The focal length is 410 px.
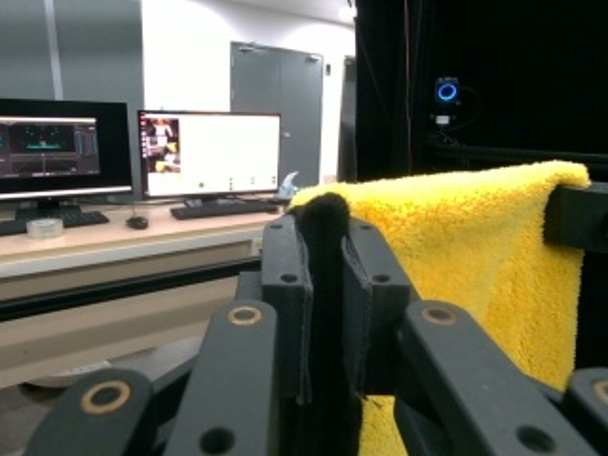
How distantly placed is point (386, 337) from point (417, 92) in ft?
4.702

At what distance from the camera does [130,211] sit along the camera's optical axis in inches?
62.01

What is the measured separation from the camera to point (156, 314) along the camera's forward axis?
140.5 centimetres

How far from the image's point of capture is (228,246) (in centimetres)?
147.8

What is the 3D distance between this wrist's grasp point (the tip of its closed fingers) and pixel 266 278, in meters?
0.036

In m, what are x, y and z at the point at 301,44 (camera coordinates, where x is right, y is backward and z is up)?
(-0.042, -4.658, 2.072)

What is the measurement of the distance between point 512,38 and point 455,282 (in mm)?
1326

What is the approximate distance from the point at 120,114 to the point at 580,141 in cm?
150.9

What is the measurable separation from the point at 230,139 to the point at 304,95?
345.4 cm

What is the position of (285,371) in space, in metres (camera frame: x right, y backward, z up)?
(-0.004, -0.080, -0.028)

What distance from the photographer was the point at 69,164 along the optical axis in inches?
58.03

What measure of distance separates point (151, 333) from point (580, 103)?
4.796ft

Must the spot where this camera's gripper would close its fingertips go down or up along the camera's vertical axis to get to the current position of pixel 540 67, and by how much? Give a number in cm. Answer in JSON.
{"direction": "up", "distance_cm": 45.2}

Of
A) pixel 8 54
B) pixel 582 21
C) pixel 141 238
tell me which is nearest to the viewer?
pixel 582 21

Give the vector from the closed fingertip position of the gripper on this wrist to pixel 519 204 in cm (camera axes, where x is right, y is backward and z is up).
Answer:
(8.3, -5.5, 1.7)

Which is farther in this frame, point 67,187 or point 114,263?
point 67,187

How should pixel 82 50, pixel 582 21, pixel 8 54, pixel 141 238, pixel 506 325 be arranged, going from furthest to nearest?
pixel 82 50 → pixel 8 54 → pixel 141 238 → pixel 582 21 → pixel 506 325

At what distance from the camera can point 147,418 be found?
5.5cm

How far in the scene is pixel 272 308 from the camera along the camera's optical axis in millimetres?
72

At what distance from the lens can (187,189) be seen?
170.2 centimetres

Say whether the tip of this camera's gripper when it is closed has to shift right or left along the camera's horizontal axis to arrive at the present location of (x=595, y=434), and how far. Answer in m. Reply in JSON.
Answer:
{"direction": "right", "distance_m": 0.033}

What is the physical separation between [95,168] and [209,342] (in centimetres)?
168.1

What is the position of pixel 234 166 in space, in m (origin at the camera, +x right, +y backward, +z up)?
(-0.303, -1.769, 0.267)

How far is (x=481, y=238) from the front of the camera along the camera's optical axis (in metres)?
0.160

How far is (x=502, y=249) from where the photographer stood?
0.172 meters

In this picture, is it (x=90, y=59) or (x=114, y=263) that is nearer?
(x=114, y=263)

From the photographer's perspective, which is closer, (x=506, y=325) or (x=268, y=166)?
(x=506, y=325)
